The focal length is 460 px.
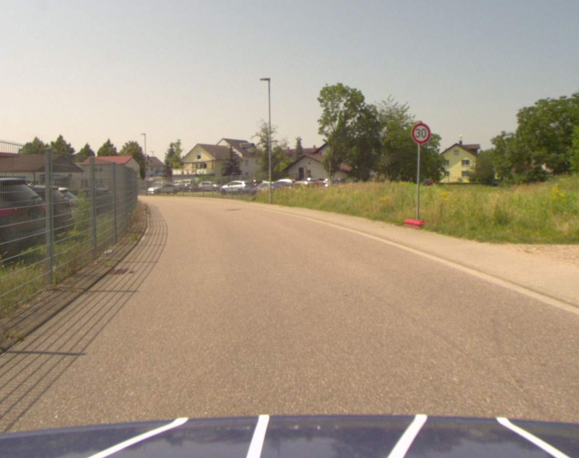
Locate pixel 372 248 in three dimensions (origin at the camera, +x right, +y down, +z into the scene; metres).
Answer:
(1.85, 0.43, 10.86)

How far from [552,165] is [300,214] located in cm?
5334

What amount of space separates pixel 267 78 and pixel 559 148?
144ft

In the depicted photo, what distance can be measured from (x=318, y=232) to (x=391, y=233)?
2.21 metres

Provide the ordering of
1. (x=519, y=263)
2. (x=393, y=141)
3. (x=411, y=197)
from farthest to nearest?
1. (x=393, y=141)
2. (x=411, y=197)
3. (x=519, y=263)

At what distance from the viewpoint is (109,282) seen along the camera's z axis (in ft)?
26.5

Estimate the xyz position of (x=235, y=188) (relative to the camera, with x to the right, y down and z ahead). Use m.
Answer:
(-4.61, -3.39, 37.87)

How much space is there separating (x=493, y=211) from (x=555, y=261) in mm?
3365

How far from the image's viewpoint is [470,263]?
28.5 feet

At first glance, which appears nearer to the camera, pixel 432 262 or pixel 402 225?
pixel 432 262

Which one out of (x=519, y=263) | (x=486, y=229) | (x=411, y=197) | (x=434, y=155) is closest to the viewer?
(x=519, y=263)

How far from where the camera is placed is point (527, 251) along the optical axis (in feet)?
30.8

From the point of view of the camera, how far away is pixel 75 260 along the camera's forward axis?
785 cm

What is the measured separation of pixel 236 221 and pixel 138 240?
19.5 feet

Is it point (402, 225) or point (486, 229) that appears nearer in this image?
point (486, 229)

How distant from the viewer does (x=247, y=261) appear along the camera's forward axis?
972cm

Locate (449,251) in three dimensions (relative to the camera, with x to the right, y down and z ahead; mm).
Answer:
(3257, 441, 9918)

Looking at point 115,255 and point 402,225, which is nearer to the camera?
point 115,255

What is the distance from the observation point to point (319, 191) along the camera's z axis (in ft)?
77.4

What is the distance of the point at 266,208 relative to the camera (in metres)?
25.2

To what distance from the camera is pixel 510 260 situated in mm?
8908

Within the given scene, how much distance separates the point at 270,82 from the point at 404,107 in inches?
1804

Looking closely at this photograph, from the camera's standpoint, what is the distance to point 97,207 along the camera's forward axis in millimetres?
9613
